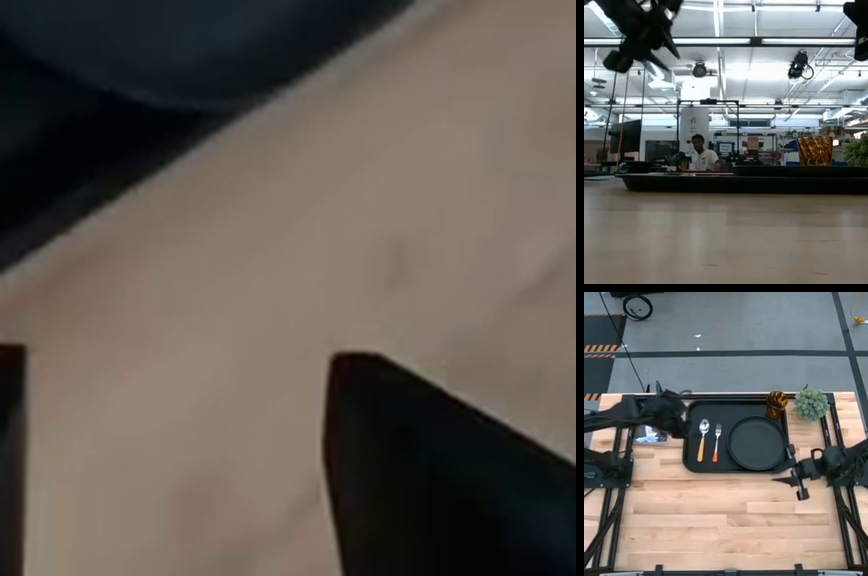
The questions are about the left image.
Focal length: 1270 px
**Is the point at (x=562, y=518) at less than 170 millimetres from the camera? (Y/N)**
Y

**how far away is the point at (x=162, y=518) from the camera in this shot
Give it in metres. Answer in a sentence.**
Seen from the camera, the point at (x=162, y=518) lies at a depth of 0.420 metres.

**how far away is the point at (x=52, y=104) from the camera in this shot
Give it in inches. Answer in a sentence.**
In camera coordinates, the point at (x=52, y=104) has a depth of 14.1 inches.

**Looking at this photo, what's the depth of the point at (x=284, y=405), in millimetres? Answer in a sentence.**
Along the camera's viewing axis, the point at (x=284, y=405) is 459 millimetres out.

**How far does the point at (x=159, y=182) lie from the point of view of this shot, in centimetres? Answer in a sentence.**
The point at (x=159, y=182) has a depth from the camera of 39.8 centimetres.

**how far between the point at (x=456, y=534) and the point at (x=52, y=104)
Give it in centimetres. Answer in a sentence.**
The segment joining the point at (x=456, y=534) and the point at (x=52, y=104) has a length of 29.4 centimetres.

